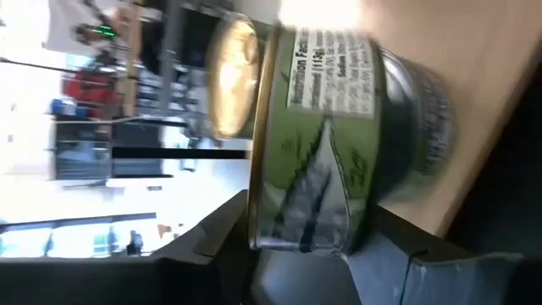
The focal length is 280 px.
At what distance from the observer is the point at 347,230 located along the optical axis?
0.080 m

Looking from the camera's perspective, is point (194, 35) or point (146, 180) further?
point (146, 180)

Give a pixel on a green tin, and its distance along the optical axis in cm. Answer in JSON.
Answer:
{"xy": [326, 145], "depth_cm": 7.5}

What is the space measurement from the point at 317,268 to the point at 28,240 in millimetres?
4200

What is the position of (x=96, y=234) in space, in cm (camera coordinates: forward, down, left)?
(341.0, 99.1, 222.0)

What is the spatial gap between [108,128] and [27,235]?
1.579 metres

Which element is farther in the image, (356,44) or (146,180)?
(146,180)

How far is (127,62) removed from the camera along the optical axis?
2730mm

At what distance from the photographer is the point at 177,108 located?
9.989 ft

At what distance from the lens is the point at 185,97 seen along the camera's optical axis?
3.075 m

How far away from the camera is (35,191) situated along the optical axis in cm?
310.9

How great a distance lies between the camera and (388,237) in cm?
6.7

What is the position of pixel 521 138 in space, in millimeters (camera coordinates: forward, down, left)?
(123, -8, -112)

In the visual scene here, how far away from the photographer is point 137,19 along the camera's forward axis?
263.2 centimetres

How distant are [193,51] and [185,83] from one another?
20.65 inches

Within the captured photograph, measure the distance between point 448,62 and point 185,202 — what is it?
3.864 m

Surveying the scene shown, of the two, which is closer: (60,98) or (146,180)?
(60,98)

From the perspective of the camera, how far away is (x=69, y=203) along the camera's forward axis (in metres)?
3.269
